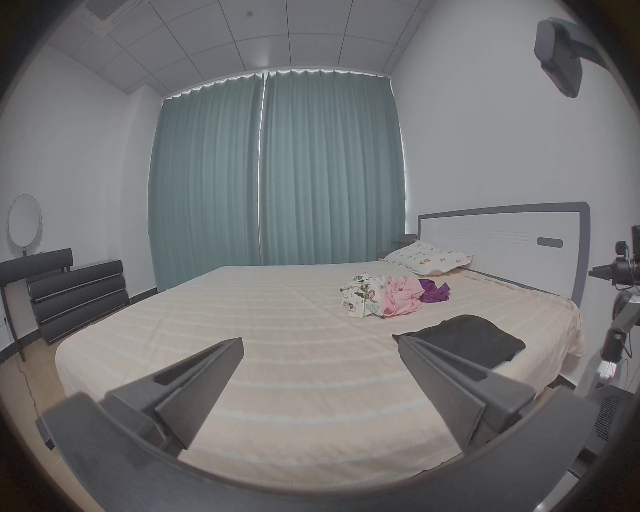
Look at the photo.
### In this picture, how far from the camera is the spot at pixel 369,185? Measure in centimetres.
about 186.0 cm

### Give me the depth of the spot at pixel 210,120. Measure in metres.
about 1.588 m

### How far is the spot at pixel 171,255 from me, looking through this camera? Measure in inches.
about 70.6 in

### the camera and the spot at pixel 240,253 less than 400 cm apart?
yes

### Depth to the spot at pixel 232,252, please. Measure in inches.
about 72.8 in

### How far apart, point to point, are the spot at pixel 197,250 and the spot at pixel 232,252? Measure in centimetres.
about 46.2 cm

